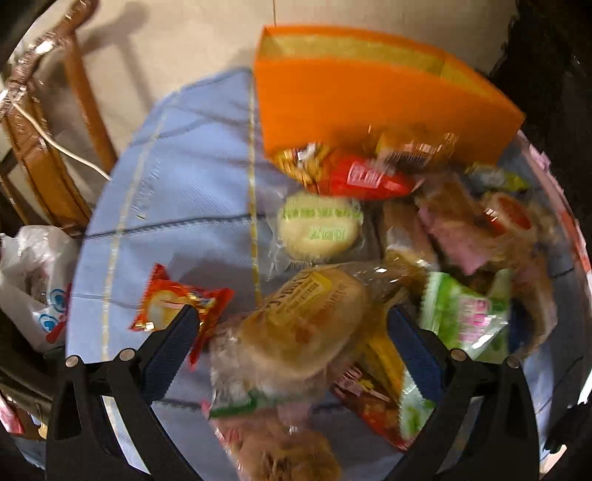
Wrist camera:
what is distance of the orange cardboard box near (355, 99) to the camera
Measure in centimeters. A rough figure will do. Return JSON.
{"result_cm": 17}
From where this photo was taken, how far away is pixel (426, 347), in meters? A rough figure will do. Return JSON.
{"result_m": 0.07}
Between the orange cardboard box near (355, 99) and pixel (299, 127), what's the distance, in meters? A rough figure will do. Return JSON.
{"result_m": 0.06}
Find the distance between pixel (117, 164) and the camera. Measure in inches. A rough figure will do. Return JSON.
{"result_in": 10}
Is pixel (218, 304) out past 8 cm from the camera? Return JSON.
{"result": true}
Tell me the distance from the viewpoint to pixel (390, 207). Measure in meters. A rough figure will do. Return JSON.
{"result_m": 0.16}
